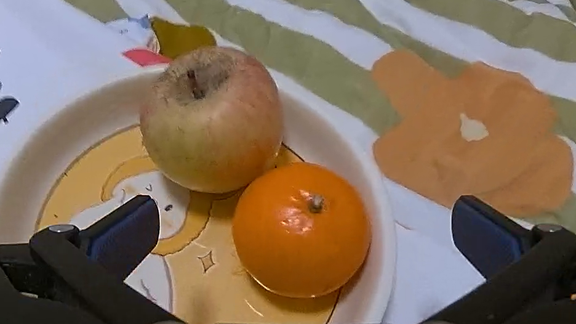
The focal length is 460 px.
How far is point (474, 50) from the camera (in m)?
0.60
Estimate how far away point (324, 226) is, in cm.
18.0
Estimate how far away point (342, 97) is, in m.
0.53
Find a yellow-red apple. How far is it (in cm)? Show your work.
Location: (212, 119)
Edges: (155, 164), (271, 76)
Size in pixels = √((271 - 155)² + (164 - 76)²) = 146 px
Physical size ≈ 6.8 cm
Distance from the camera = focal length · physical size / size in pixels = 460 · 6.8 / 146 = 21.4 cm
